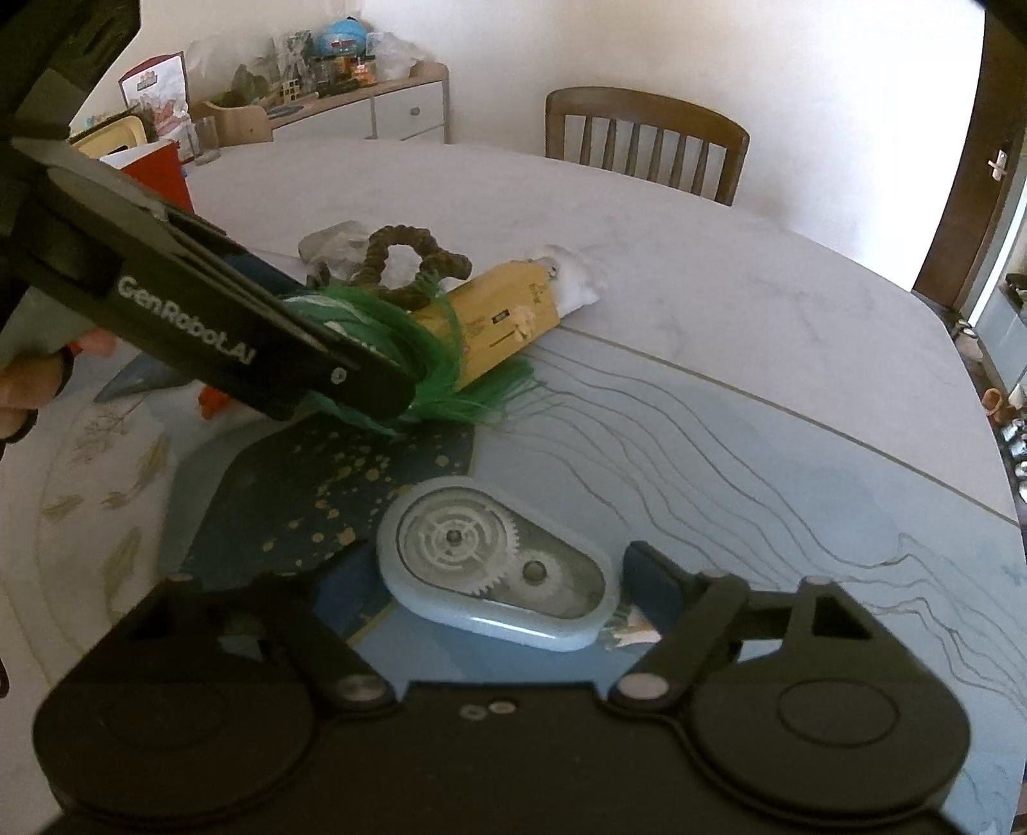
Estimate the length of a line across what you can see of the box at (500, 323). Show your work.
Physical size ≈ 3.9 cm
Edges: (474, 278), (517, 351)
Size in the image = sqrt((517 - 474)^2 + (351 - 278)^2) = 85 px
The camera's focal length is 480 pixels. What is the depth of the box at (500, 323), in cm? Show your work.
Depth = focal length * physical size / size in the image = 480 * 3.9 / 85 = 22.0 cm
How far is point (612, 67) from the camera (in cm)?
86.7
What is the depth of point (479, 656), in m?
0.143
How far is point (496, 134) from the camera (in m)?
1.106
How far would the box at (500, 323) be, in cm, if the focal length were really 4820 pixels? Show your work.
Depth = focal length * physical size / size in the image = 4820 * 3.9 / 85 = 221.2 cm
